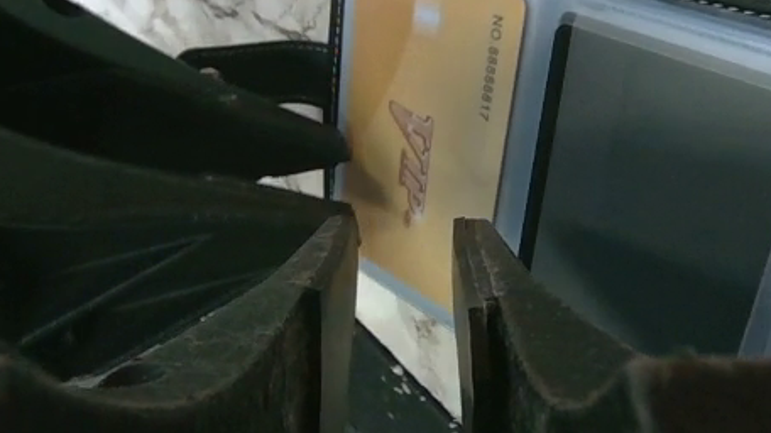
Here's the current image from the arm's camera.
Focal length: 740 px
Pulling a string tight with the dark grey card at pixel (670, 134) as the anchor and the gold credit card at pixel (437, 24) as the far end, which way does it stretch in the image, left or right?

left

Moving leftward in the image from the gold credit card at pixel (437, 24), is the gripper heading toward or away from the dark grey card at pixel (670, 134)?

away from

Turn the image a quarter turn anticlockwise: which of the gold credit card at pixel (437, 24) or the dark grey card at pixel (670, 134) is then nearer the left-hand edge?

the gold credit card

